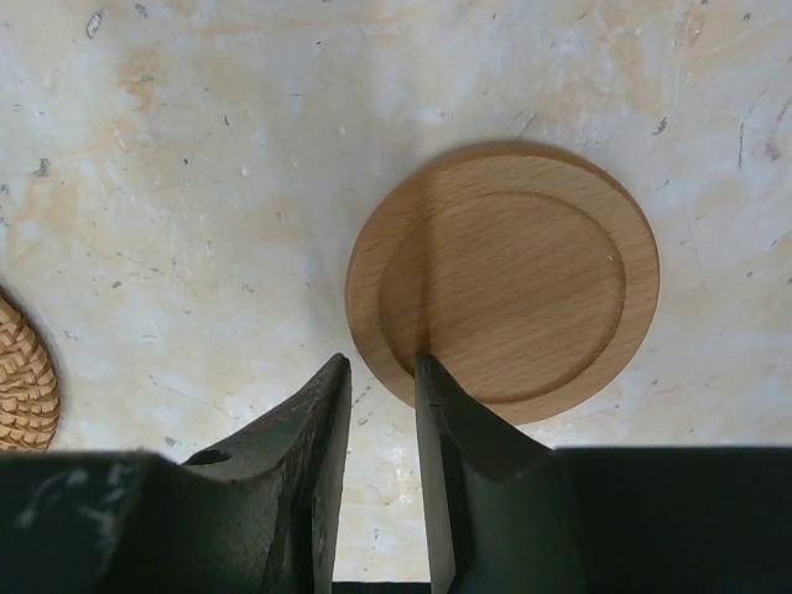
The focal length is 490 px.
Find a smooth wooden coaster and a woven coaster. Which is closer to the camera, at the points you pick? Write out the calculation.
Smooth wooden coaster: pixel (507, 265), depth ~ 13.6 cm
Woven coaster: pixel (29, 383), depth ~ 16.3 cm
Compare the depths: 13.6 < 16.3
Closer: smooth wooden coaster
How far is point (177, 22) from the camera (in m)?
0.12
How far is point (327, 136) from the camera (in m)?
0.13
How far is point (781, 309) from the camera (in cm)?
14.3
